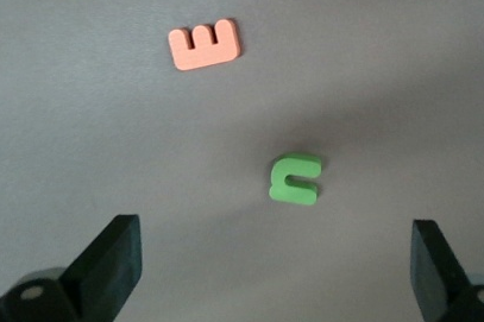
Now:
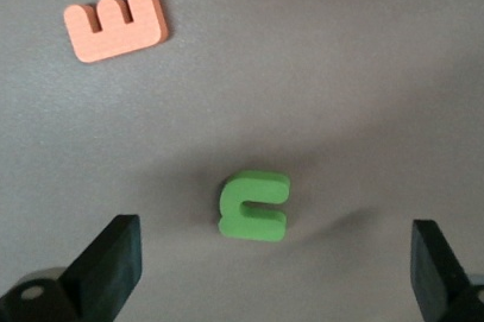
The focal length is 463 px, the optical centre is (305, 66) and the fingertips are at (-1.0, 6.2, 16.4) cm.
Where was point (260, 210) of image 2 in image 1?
[299, 182]
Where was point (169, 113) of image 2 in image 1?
[237, 109]
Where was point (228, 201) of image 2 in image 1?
[277, 174]
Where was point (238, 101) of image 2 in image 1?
[287, 102]
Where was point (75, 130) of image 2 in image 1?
[168, 118]
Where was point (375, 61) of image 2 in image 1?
[388, 78]
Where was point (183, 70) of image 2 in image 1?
[249, 79]
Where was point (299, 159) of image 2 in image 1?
[329, 146]
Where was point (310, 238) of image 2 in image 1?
[335, 203]
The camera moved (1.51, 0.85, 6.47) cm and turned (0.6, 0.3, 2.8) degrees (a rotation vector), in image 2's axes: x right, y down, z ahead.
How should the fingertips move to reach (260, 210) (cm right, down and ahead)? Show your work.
In image 1: (299, 182)
Lens distortion: small
Without the rotation = (299, 182) rotated by (-0.6, -0.3, -2.8) degrees = (302, 187)
Parallax in x = 302 − 260 = 42 px
Pixels from centre = 302 − 305 = -3 px
Depth = (focal length × move right − pixels from centre × move ahead) / parallax = (463 × 1.51 − (-3) × 6.47) / 42 = (699.13 − (-19.41)) / 42 = 718.54 / 42 = 17.1 cm
Right of the camera = (x − centre x) × depth / focal length = (260 − 305) × 17.1 / 463 = -1.7 cm
Down from the camera = (y − centre y) × depth / focal length = (210 − 66) × 17.1 / 463 = 5.3 cm
Offset = (right, down, depth) − fingertips = (-1.7, 5.3, 17.1) − (-1.0, 6.2, 16.4) = (-0.7, -0.9, 0.7) cm
Between the fingers? maybe
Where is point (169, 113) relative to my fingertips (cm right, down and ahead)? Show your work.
In image 1: (237, 109)
Lens distortion: small
Without the rotation = (237, 109) rotated by (-0.6, -0.3, -2.8) degrees = (237, 117)
Parallax in x = 237 − 169 = 68 px
Pixels from centre = 237 − 305 = -68 px
Depth = (focal length × move right − pixels from centre × move ahead) / parallax = (463 × 1.51 − (-68) × 6.47) / 68 = (699.13 − (-439.96)) / 68 = 1139.09 / 68 = 16.8 cm
Right of the camera = (x − centre x) × depth / focal length = (169 − 305) × 16.8 / 463 = -4.9 cm
Down from the camera = (y − centre y) × depth / focal length = (113 − 66) × 16.8 / 463 = 1.7 cm
Offset = (right, down, depth) − fingertips = (-4.9, 1.7, 16.8) − (-1.0, 6.2, 16.4) = (-3.9, -4.5, 0.4) cm
Between the fingers? no
